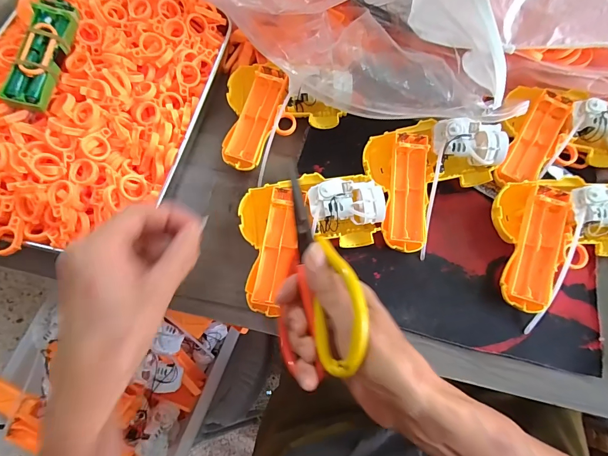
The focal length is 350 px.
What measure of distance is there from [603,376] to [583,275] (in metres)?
0.090

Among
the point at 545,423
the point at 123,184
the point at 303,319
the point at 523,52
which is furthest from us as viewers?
the point at 545,423

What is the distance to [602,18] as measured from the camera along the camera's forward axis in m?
0.330

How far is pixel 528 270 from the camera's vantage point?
323 mm

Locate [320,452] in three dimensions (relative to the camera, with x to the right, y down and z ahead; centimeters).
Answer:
(1.7, 23.0, 35.5)

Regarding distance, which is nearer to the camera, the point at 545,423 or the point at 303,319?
the point at 303,319

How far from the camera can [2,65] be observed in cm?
31.8

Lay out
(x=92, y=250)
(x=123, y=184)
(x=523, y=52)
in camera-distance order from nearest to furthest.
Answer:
(x=92, y=250) → (x=123, y=184) → (x=523, y=52)

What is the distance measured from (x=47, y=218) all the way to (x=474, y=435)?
1.175 ft

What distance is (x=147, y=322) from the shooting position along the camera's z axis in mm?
209

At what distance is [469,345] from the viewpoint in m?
0.317

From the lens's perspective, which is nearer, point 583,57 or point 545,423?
point 583,57

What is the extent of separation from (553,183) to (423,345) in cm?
20.2

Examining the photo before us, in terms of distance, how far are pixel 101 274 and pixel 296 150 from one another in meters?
0.245

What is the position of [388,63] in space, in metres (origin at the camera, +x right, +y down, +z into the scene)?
(0.080, -0.157, 0.331)

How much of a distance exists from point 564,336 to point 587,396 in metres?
0.051

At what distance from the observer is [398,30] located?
0.381 m

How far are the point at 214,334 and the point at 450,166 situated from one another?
389 millimetres

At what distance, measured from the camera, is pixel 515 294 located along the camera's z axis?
0.313 meters

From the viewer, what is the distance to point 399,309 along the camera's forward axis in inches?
12.93

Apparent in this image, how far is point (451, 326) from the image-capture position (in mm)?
323

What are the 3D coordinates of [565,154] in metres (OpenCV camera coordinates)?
(0.277, -0.078, 0.366)
